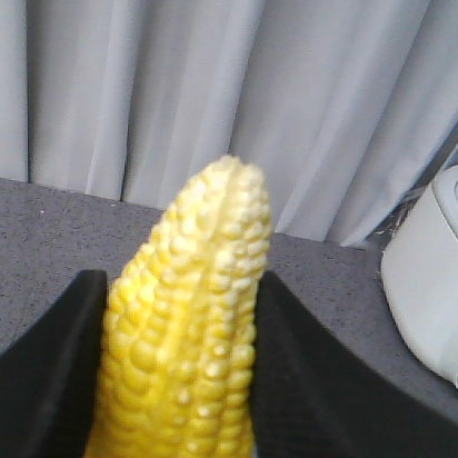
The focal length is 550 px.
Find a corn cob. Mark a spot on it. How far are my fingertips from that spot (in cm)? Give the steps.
Where the fingertips would meet: at (178, 310), depth ≈ 12.0 cm
Corn cob: at (175, 375), depth ≈ 10.1 cm
Ahead = object depth − fingertip depth = 10.1 − 12.0 = -1.9 cm
Right of the fingertips ≈ -0.1 cm
Down from the fingertips ≈ 0.7 cm
Straight-line distance = √(ahead² + right² + down²) = √((-1.9)² + (-0.1)² + 0.7²) = 2.0 cm
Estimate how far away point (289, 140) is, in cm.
65.9
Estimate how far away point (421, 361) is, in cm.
57.3
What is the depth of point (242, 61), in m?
0.602
